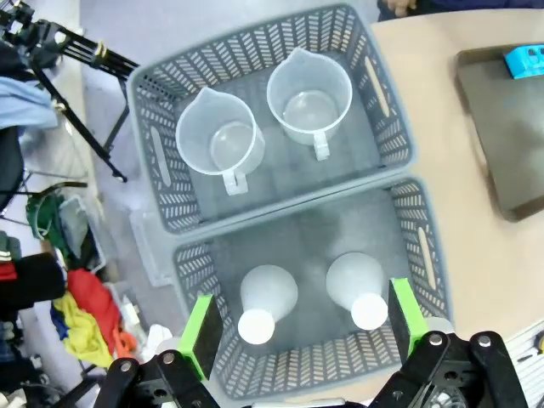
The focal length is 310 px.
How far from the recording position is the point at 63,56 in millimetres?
1512

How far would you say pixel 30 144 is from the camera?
152.8 centimetres

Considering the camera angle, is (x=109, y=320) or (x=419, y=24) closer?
(x=419, y=24)

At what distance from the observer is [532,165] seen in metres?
0.40

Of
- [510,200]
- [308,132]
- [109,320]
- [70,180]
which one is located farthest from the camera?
[70,180]

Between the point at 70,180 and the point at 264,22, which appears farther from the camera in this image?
the point at 70,180

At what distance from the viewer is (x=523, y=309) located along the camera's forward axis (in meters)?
0.41

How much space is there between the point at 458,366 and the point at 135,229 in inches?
59.13

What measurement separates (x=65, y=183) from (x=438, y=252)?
1.64 m

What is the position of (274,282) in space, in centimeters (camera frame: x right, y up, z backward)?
(0.0, -9.7, -40.1)

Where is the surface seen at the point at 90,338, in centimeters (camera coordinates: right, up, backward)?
(-86.7, -61.4, -119.0)

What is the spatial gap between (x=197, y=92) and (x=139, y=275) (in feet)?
4.03

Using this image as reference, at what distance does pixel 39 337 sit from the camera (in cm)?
155.8

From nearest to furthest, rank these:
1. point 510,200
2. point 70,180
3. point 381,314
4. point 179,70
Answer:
point 381,314, point 179,70, point 510,200, point 70,180

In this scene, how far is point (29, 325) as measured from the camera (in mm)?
1571

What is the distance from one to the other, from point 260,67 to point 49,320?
6.695 feet

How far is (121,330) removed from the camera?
126.3 centimetres

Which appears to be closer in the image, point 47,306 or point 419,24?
point 419,24

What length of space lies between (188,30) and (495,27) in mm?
1466

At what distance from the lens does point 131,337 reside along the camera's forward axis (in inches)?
49.70

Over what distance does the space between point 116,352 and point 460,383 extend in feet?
4.95

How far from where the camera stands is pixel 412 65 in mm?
423

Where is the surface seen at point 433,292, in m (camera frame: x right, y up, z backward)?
(0.207, -0.108, -0.353)
